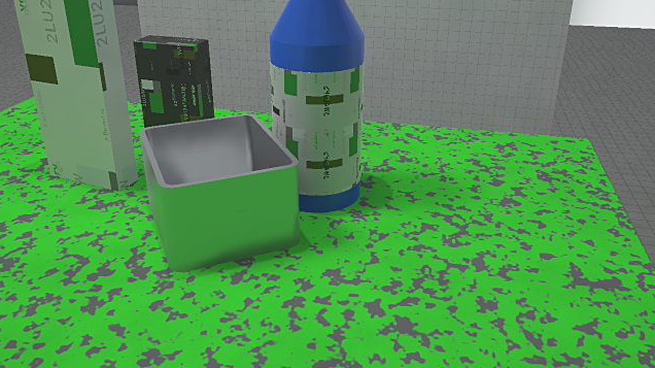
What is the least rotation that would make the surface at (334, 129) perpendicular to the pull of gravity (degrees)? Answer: 90
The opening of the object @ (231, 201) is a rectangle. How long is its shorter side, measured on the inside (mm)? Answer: 83
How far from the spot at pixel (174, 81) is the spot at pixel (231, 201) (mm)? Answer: 220
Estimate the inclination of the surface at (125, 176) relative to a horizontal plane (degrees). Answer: 90
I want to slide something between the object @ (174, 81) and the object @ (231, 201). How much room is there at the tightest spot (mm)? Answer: 93
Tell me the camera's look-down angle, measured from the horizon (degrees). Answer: 27
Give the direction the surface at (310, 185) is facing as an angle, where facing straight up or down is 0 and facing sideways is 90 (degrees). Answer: 90
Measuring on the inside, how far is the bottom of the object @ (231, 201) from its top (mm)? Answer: 57
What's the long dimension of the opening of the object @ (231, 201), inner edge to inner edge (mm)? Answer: 103
